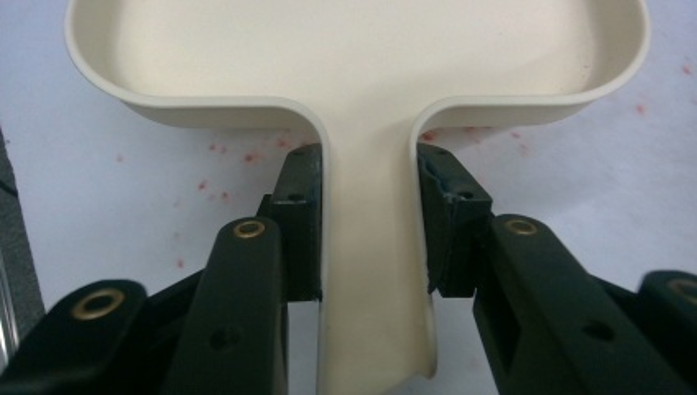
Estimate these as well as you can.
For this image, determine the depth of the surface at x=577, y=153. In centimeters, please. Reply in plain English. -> 14.8 cm, roughly.
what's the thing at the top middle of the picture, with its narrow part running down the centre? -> it's a cream-coloured, shallow scoop that looks like a dustpan, with raised edges and a handle.
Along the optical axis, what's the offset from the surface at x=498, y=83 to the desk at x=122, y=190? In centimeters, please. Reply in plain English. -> Around 4.3 cm deeper.
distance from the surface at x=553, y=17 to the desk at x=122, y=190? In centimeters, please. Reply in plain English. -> Best guess: 17.7 cm.
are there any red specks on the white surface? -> yes, there are small red specks scattered across it.
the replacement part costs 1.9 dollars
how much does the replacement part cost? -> 1.9 dollars
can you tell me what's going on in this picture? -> a black two-jawed gripper is holding a cream scoop-like object by its handle over a white surface with little red marks on it.
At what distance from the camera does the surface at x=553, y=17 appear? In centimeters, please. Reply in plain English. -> That's 11.4 cm.
